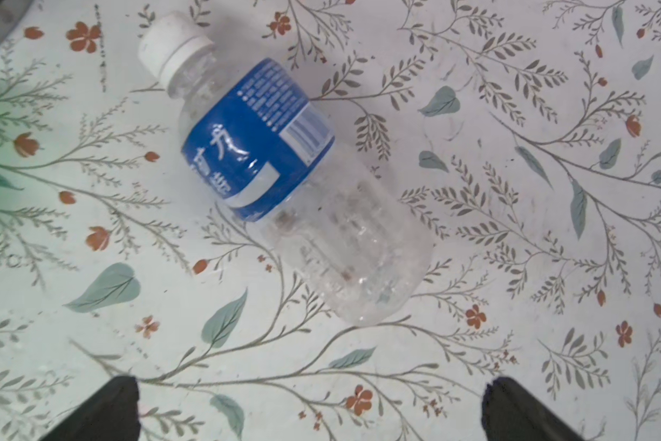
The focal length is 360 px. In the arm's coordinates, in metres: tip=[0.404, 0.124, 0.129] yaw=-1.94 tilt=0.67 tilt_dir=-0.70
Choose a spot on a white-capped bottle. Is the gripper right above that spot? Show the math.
White-capped bottle: at (261, 149)
Spot straight below the gripper: (266, 325)
Offset right in the picture ≈ -0.011 m
Offset up in the picture ≈ 0.076 m
Picture right, in the arm's axes = (cos(yaw), sin(yaw)) = (cos(-1.94), sin(-1.94)) = (-0.361, -0.933)
Picture up, in the arm's axes = (-sin(yaw), cos(yaw)) = (0.933, -0.361)
Move = offset right · picture right + offset up · picture up = -0.011 · (-0.361, -0.933) + 0.076 · (0.933, -0.361) = (0.075, -0.017) m
Target = tip + move = (0.404, 0.124) + (0.075, -0.017) = (0.479, 0.107) m
Distance to move = √(0.075² + (-0.017)²) = 0.077 m
Lined up (within 0.02 m)? 0.077 ≥ 0.02, so no
